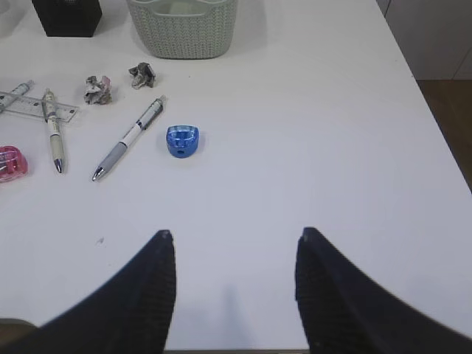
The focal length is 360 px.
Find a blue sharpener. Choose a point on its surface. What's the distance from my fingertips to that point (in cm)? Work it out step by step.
Where the fingertips would meet: pixel (233, 238), depth ≈ 12.1 cm
Blue sharpener: pixel (182, 138), depth ≈ 42.4 cm
Ahead = object depth − fingertip depth = 42.4 − 12.1 = 30.3 cm
Right of the fingertips ≈ -6.3 cm
Down from the fingertips ≈ -5.4 cm
Total distance = √(ahead² + right² + down²) = √(30.3² + (-6.3)² + (-5.4)²) = 31.4 cm
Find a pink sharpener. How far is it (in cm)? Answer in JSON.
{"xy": [13, 165], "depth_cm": 39.8}
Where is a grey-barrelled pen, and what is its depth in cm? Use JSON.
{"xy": [156, 107], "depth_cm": 46.5}
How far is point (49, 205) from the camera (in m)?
0.382
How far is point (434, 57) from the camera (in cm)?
147.7
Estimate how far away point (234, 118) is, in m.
0.466
